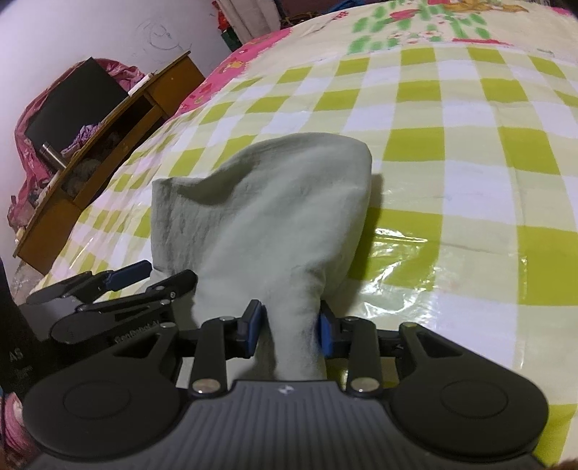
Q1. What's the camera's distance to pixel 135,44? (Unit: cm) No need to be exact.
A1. 128 centimeters from the camera.

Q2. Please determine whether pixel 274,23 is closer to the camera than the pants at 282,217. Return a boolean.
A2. False

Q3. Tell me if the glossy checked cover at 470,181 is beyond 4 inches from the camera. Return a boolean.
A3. True

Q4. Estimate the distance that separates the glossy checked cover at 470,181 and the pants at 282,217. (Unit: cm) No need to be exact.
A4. Looks like 14 centimeters.

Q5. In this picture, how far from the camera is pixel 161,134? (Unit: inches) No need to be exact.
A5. I'd say 26 inches.

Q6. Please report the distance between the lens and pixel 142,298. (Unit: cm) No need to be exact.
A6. It's roughly 16 centimeters from the lens.

